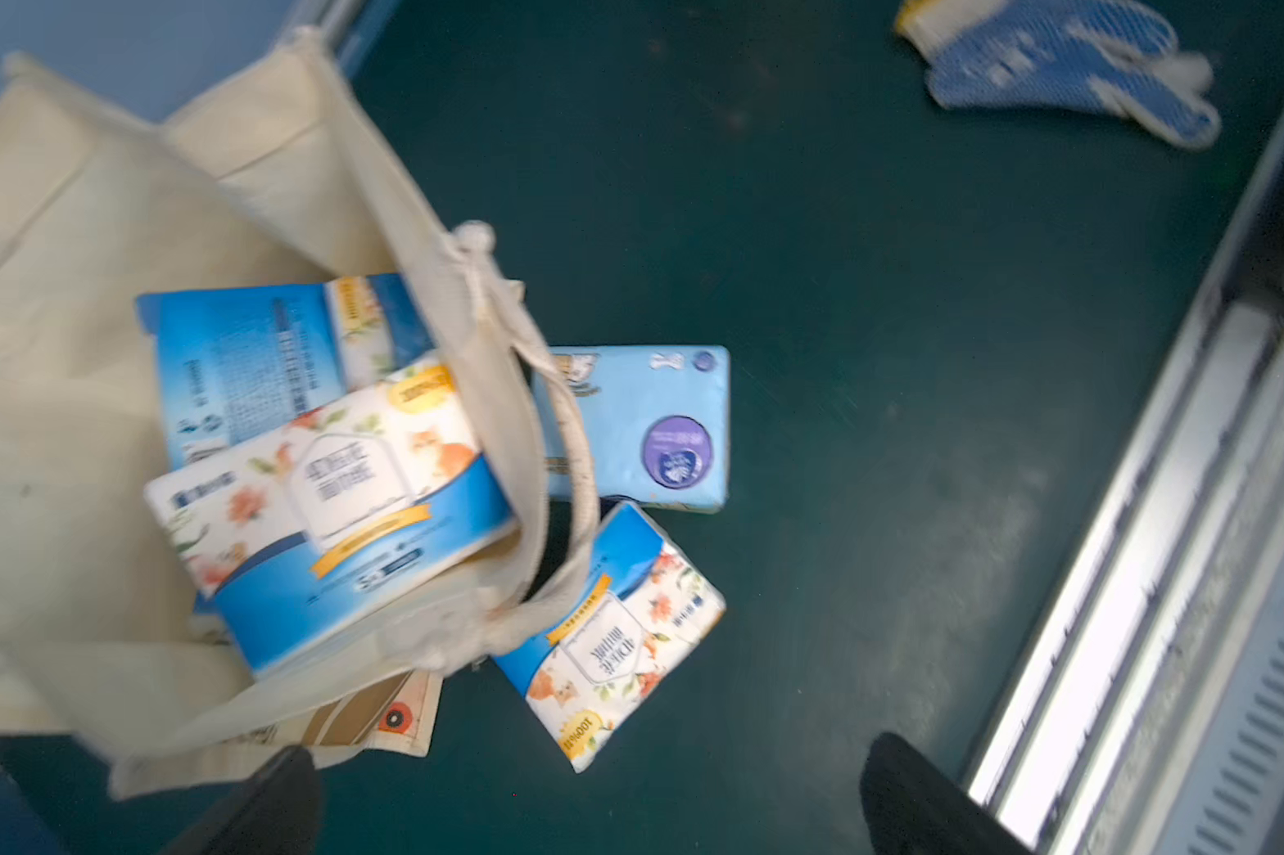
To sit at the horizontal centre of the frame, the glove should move left.
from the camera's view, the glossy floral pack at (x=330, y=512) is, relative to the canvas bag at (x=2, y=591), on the right.
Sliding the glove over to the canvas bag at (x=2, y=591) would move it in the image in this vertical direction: down.
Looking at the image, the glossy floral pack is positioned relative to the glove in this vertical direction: down.
